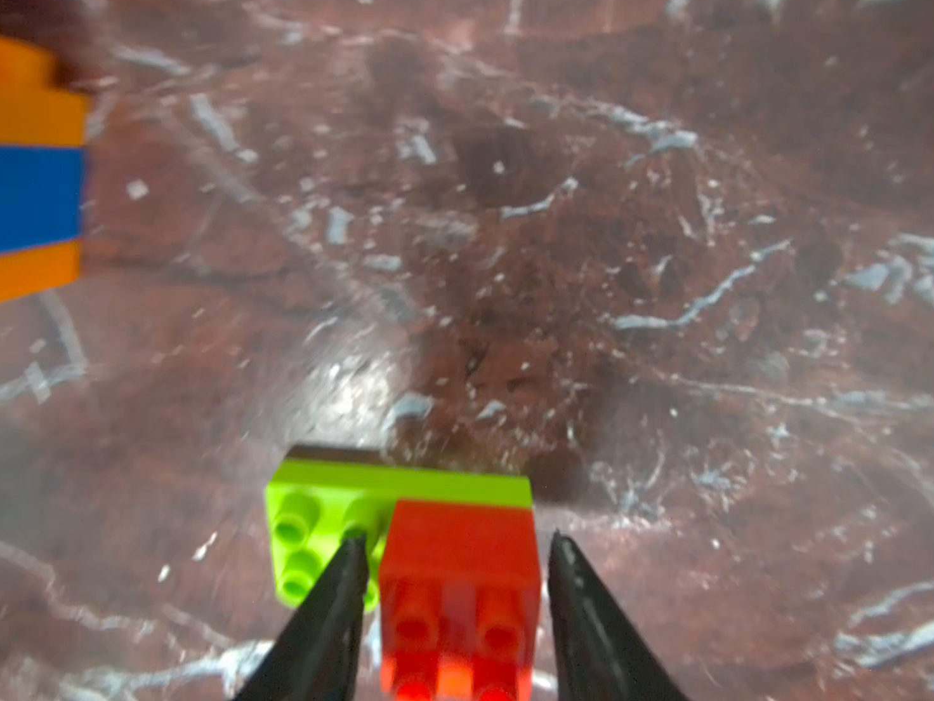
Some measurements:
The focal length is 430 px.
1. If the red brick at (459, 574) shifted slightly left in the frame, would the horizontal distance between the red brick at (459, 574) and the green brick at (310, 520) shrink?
yes
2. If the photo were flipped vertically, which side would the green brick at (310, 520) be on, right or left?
left
